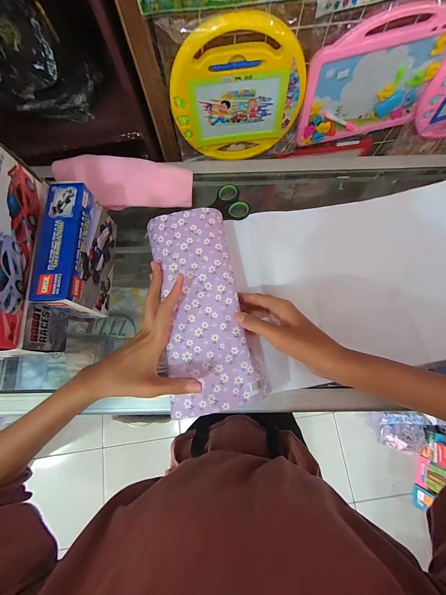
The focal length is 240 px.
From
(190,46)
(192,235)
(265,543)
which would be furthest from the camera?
(190,46)

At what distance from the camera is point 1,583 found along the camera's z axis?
0.199 metres

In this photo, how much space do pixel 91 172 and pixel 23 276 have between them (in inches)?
7.54

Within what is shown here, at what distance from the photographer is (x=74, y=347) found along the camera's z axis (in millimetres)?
471

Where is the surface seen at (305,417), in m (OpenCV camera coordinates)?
(0.415, 0.607, 1.229)

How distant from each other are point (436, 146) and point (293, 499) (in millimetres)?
985

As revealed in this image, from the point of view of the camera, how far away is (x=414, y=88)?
21.71 inches

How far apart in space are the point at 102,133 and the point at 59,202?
474mm

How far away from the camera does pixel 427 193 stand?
36.4cm

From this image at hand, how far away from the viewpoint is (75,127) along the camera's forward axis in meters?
0.604

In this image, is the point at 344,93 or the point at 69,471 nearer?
the point at 344,93

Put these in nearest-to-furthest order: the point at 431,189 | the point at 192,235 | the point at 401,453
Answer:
the point at 192,235, the point at 431,189, the point at 401,453

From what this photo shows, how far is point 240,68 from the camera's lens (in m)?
0.465

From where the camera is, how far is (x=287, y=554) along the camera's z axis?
0.195 m

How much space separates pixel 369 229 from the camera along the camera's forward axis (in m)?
0.378

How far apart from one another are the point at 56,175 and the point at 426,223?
561 mm

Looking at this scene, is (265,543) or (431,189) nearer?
(265,543)

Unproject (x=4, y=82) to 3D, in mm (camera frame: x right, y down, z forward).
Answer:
(-484, -475, 539)

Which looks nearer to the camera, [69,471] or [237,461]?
[237,461]

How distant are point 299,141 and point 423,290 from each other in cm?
49.4

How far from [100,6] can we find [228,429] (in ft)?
2.499

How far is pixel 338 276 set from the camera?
0.366m

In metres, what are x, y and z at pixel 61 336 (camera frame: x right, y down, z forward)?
(-0.214, 0.052, 0.323)
